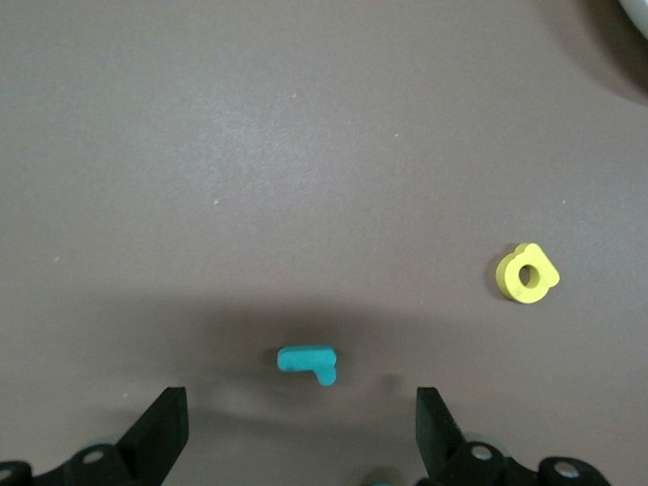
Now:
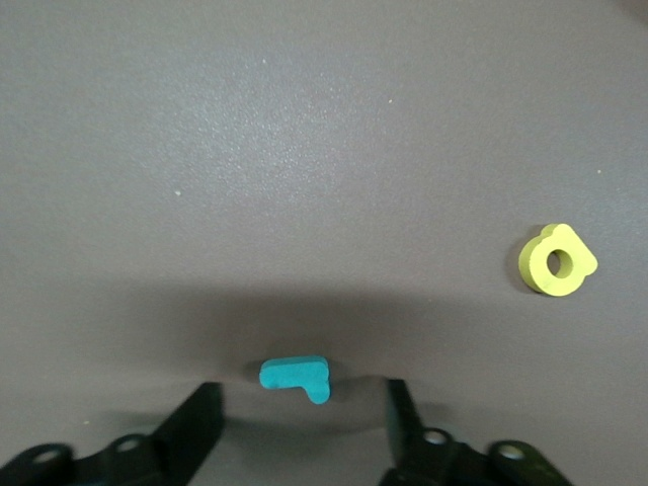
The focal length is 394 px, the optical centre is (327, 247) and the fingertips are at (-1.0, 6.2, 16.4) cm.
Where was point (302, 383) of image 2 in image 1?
[313, 367]
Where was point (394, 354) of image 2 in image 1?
[391, 348]
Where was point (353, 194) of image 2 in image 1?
[363, 211]
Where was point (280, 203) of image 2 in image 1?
[301, 214]
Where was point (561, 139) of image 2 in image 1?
[534, 173]
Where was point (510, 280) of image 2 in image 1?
[489, 289]
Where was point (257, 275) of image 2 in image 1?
[279, 276]
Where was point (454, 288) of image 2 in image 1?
[442, 293]
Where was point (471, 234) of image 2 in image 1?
[458, 248]
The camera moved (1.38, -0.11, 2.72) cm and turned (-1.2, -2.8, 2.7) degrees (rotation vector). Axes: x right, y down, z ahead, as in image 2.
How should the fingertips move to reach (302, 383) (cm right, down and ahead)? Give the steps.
Same point in image 1: (313, 367)
Lens distortion: small
With the camera's turn undone = (313, 367) rotated by (1.2, 2.8, -2.7) degrees = (338, 358)
Disparity in x = 338 − 302 = 36 px
Pixels from centre = 338 − 327 = 11 px
Depth = (focal length × move right − pixels from centre × move ahead) ÷ disparity = (394 × 1.38 − 11 × 2.72) ÷ 36 = (543.72 − 29.92) ÷ 36 = 513.8 ÷ 36 = 14.3 cm
Right of the camera = (x − centre x) × depth ÷ focal length = (302 − 327) × 14.3 ÷ 394 = -0.9 cm
Down from the camera = (y − centre y) × depth ÷ focal length = (383 − 247) × 14.3 ÷ 394 = 4.9 cm
From the fingertips = (right, down, depth) − fingertips = (-0.9, 4.9, 14.3) − (-1.0, 6.2, 16.4) = (0.1, -1.3, -2.1) cm
Would closing now pinch that exact spot? maybe
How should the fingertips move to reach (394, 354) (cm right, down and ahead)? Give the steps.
Same point in image 1: (391, 348)
Lens distortion: small
With the camera's turn undone = (391, 348) rotated by (1.2, 2.8, -2.7) degrees = (415, 337)
Disparity in x = 415 − 394 = 21 px
Pixels from centre = 415 − 327 = 88 px
Depth = (focal length × move right − pixels from centre × move ahead) ÷ disparity = (394 × 1.38 − 88 × 2.72) ÷ 21 = (543.72 − 239.36) ÷ 21 = 304.36 ÷ 21 = 14.5 cm
Right of the camera = (x − centre x) × depth ÷ focal length = (394 − 327) × 14.5 ÷ 394 = 2.5 cm
Down from the camera = (y − centre y) × depth ÷ focal length = (354 − 247) × 14.5 ÷ 394 = 3.9 cm
From the fingertips = (right, down, depth) − fingertips = (2.5, 3.9, 14.5) − (-1.0, 6.2, 16.4) = (3.5, -2.3, -1.9) cm
Would closing now pinch that exact spot? no
